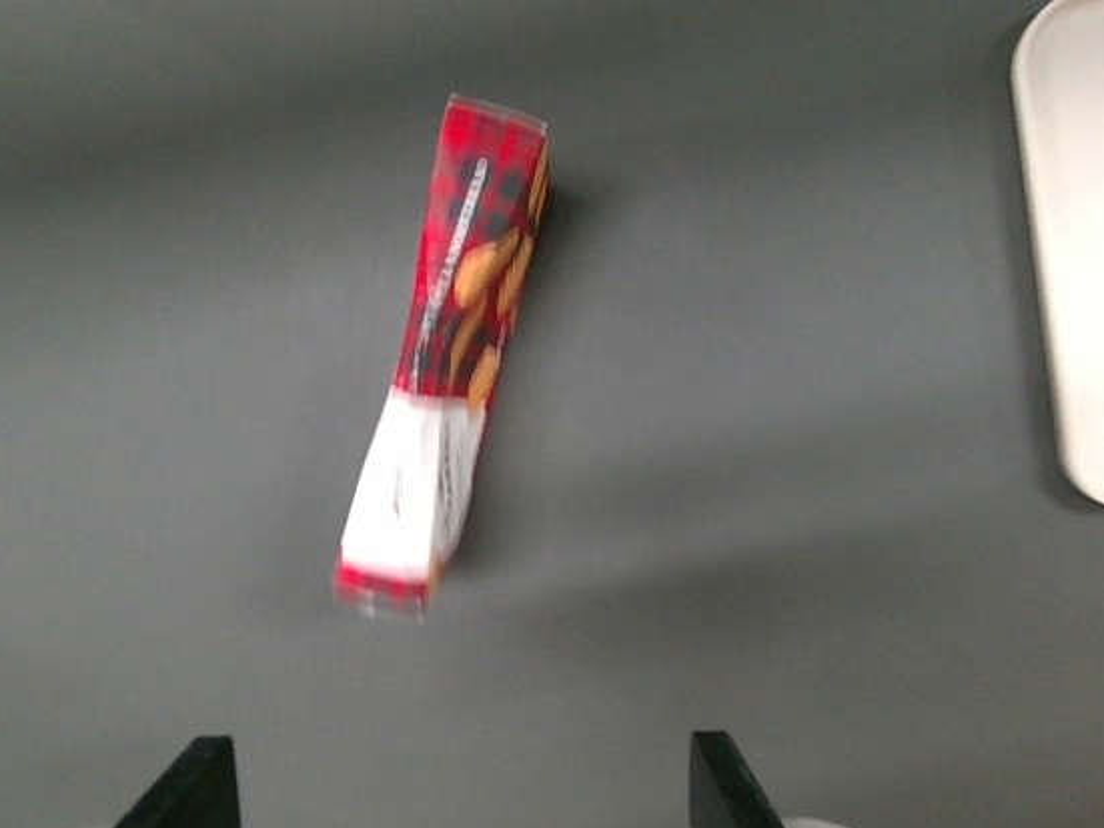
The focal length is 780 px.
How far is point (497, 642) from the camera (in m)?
0.439
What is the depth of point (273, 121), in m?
0.401
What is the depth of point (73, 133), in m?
0.404
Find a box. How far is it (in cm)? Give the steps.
Position in the image: (451, 381)
Endpoints: (387, 603), (506, 110)
Apparent size = sqrt((506 - 387)^2 + (603 - 110)^2) = 507 px
Physical size: about 20.7 cm
Depth = focal length * physical size / apparent size = 780 * 20.7 / 507 = 31.8 cm
